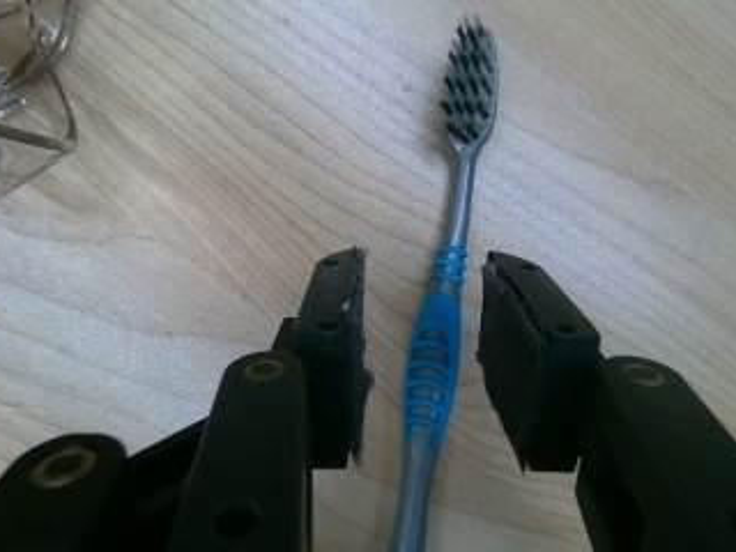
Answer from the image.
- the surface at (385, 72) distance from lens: 133 millimetres.
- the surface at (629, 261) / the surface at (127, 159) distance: 137 millimetres.
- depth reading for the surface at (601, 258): 136 millimetres.
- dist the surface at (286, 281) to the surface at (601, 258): 86 millimetres.
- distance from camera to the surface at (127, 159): 131 millimetres.
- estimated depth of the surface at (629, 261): 136 millimetres.
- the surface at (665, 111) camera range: 137 millimetres.
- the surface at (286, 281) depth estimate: 132 millimetres.
